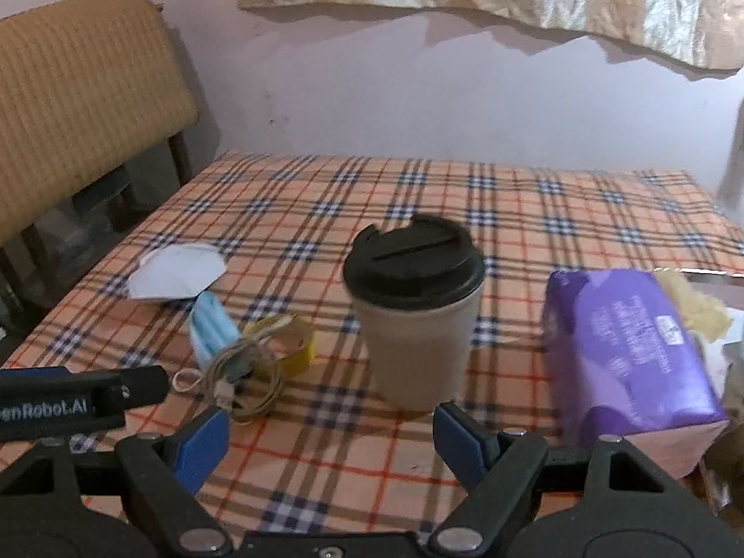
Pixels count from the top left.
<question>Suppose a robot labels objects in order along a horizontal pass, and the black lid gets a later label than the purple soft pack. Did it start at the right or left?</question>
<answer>Right.</answer>
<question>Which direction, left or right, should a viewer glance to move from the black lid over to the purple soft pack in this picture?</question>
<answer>Right.</answer>
